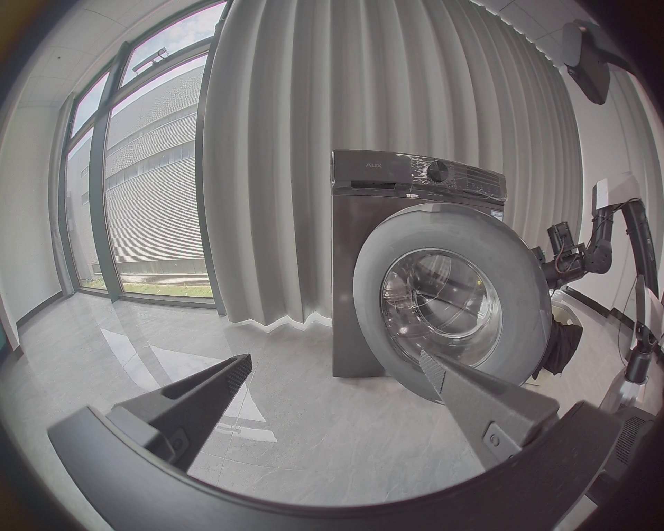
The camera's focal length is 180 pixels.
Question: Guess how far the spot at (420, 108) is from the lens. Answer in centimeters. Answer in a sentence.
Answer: Along the camera's viewing axis, the spot at (420, 108) is 70.7cm out.

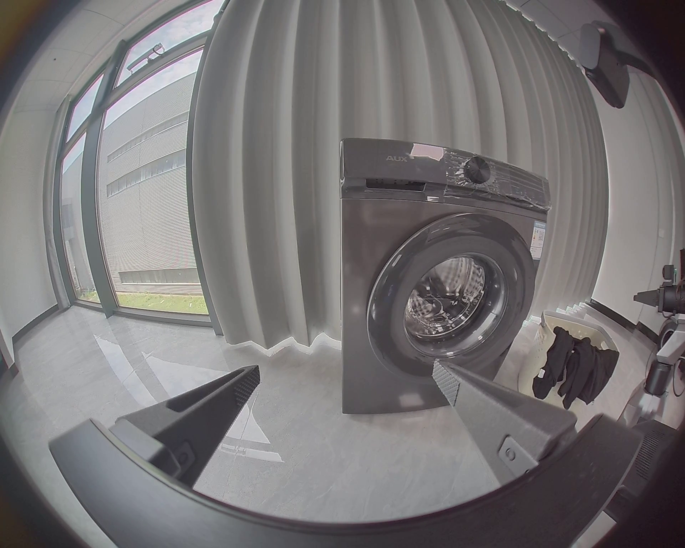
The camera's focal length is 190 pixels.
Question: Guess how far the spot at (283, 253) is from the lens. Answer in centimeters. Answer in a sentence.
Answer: Along the camera's viewing axis, the spot at (283, 253) is 80.2cm out.

